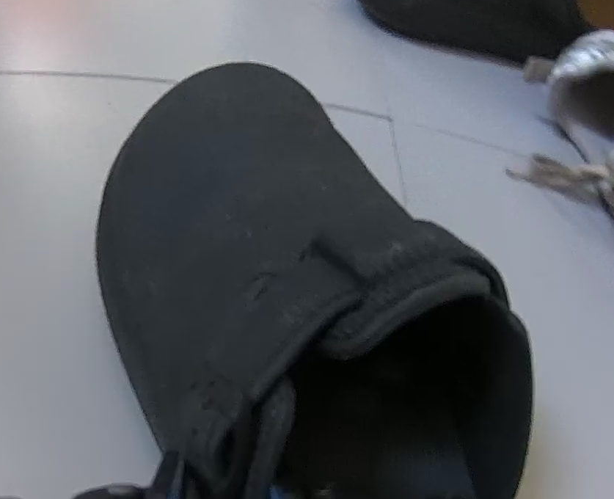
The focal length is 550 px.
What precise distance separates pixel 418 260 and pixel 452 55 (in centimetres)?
35.1

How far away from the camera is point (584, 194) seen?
357 millimetres

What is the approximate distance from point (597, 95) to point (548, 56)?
0.231 feet

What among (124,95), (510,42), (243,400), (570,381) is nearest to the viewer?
(243,400)

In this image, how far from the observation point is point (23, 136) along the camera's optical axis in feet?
0.857

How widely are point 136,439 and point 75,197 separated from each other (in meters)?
0.122

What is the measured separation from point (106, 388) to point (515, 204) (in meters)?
0.258

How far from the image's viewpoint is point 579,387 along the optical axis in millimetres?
259

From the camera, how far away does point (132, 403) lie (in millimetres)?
196

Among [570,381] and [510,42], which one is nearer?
[570,381]

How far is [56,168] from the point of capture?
25.4cm

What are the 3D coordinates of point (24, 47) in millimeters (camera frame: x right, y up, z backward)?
(-175, 139, -306)

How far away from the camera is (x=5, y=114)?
26.8cm

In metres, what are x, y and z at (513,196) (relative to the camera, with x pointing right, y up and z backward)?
(0.130, 0.037, -0.328)

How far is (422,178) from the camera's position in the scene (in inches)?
12.33

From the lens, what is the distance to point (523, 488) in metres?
0.218

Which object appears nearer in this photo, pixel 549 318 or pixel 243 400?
pixel 243 400
